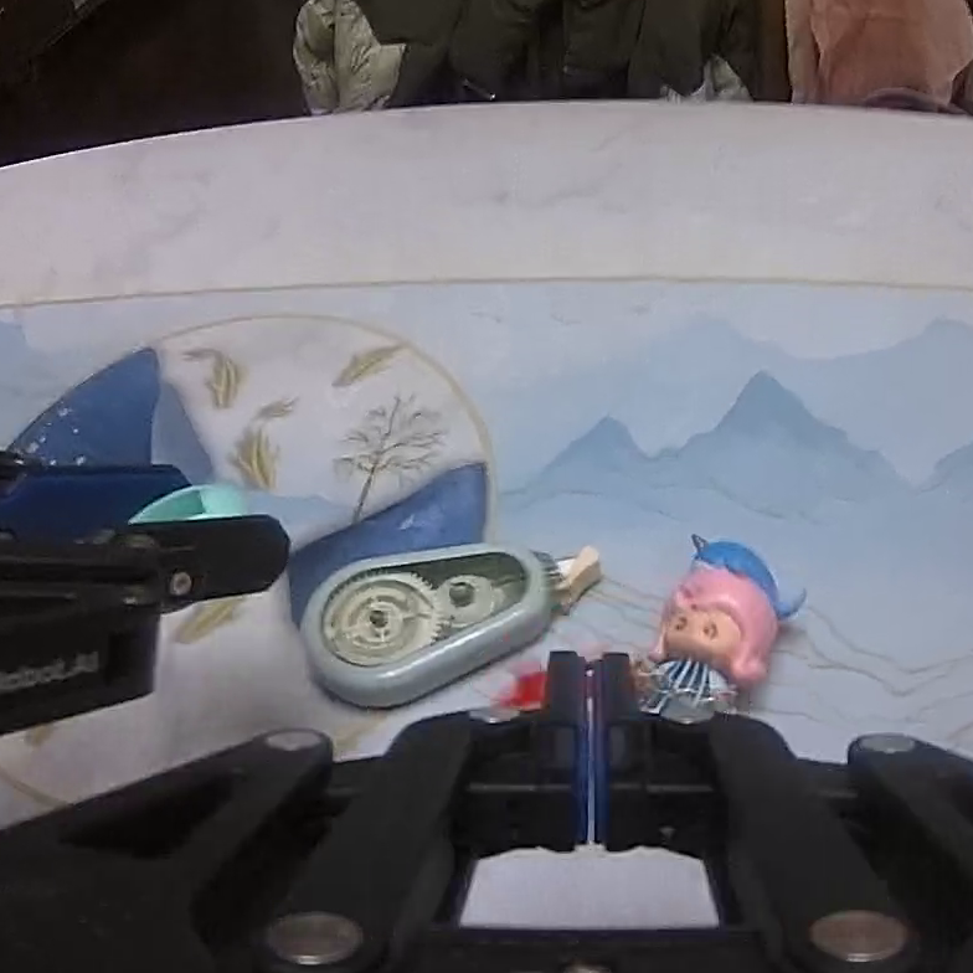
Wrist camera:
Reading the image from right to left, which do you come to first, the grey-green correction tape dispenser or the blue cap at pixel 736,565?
the blue cap
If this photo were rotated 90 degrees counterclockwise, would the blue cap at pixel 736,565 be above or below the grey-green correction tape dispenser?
above
